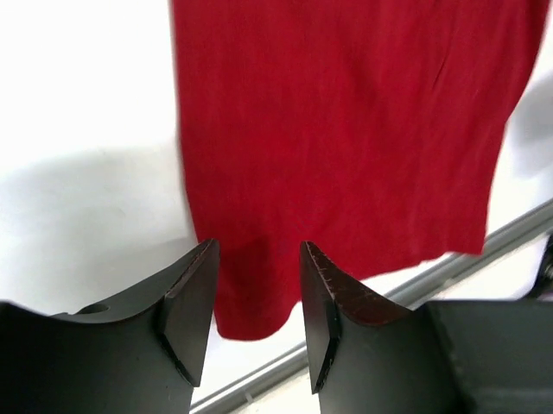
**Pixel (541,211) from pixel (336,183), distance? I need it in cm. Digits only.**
28.5

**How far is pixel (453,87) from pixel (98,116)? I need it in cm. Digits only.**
20.5

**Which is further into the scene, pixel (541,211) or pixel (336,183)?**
pixel (541,211)

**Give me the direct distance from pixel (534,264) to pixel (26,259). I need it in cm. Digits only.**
47.1

